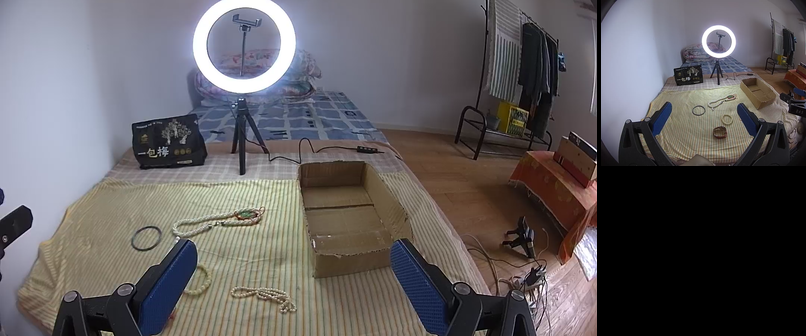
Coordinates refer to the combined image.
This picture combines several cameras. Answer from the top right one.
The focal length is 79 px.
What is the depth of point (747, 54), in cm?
177.3
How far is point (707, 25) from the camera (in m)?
1.45
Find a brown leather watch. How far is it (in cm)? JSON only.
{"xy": [720, 132], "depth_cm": 28.6}
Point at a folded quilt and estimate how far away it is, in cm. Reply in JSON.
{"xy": [697, 53], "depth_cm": 129.7}
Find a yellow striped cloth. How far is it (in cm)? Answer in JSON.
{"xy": [680, 134], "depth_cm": 28.0}
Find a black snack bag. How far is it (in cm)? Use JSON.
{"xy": [689, 75], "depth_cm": 64.6}
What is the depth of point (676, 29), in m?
0.98
